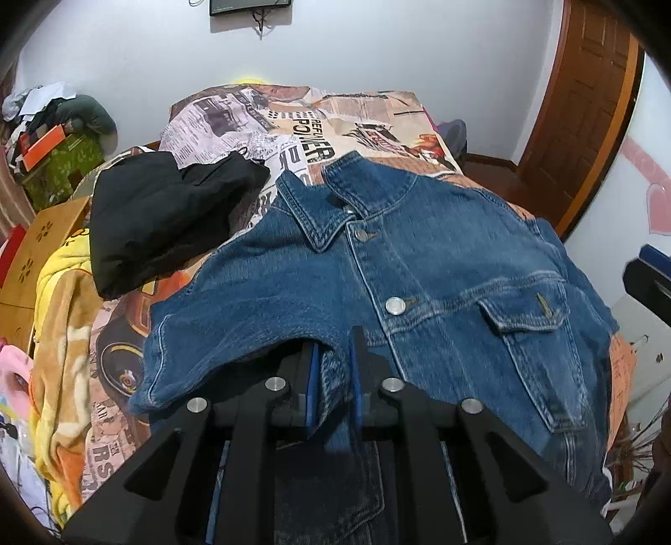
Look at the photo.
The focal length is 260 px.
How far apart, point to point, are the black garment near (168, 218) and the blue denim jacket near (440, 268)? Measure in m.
0.297 m
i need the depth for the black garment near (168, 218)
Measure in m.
0.250 m
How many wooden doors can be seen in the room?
There is one wooden door.
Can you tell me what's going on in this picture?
A robot gripper is reaching over a blue denim jacket spread out beside a folded black garment, with other household items piled around the room.
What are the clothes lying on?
A newspaper-print cover, apparently on a bed
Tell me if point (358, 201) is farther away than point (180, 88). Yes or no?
no
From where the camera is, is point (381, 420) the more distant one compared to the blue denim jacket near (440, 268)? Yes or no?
no
